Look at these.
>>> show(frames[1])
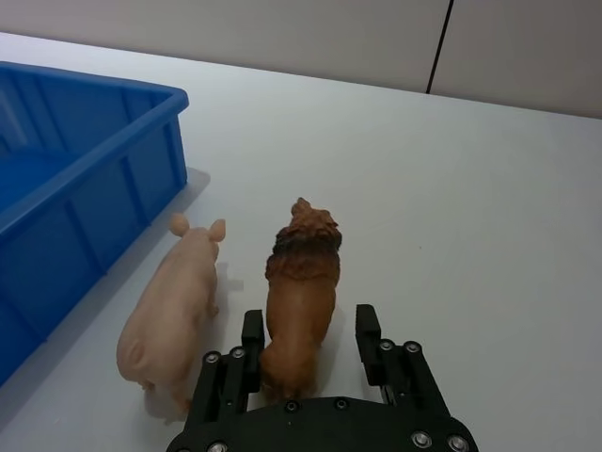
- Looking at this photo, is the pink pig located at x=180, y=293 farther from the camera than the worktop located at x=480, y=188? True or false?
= false
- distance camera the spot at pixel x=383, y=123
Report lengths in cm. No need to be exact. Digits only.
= 41
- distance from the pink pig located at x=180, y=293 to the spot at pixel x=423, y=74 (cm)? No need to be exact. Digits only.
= 43
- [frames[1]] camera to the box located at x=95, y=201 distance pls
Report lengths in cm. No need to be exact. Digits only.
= 21
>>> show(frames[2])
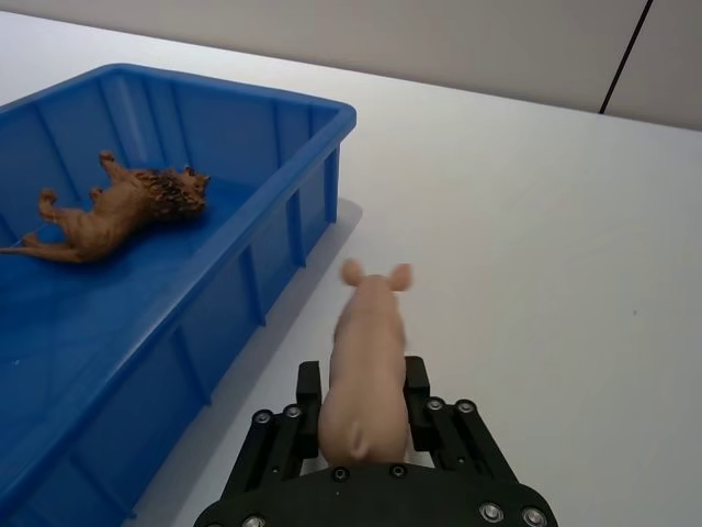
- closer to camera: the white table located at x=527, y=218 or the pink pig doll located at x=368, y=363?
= pink pig doll
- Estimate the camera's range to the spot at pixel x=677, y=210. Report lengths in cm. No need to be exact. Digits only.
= 33
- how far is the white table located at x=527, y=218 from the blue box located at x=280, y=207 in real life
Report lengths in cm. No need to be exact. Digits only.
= 19
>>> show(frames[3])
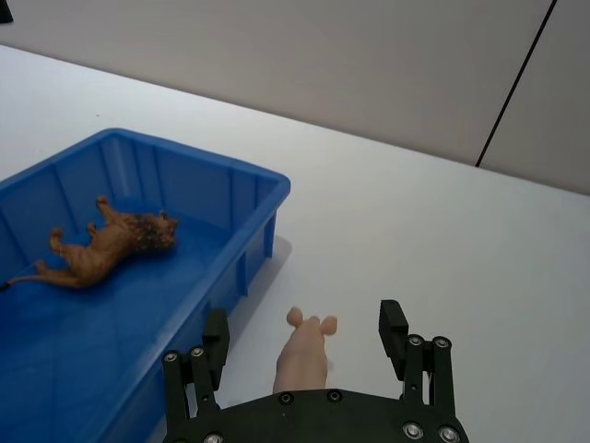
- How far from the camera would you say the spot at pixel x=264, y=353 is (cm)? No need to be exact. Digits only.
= 26
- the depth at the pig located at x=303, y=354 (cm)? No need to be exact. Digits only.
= 21
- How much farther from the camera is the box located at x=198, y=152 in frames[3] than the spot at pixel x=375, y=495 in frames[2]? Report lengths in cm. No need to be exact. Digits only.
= 20
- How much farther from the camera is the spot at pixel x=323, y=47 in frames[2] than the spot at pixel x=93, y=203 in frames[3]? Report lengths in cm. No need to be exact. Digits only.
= 18
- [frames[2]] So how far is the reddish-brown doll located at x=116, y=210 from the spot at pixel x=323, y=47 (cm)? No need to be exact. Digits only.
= 36
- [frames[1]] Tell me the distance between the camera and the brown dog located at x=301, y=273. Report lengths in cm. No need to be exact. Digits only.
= 16
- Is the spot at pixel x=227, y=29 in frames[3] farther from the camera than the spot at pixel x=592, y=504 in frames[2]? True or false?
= true
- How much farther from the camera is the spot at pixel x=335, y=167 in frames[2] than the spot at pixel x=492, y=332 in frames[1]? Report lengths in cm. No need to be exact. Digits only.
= 5
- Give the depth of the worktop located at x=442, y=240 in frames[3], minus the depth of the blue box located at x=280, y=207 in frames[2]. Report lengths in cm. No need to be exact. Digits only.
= 17
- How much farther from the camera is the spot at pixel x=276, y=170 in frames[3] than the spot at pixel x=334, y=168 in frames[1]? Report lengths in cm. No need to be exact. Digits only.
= 10
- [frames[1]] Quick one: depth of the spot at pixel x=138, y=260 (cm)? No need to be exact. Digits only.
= 24
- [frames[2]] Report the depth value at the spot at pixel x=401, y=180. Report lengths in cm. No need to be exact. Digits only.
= 34
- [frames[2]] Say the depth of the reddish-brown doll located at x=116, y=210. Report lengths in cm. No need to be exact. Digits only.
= 25
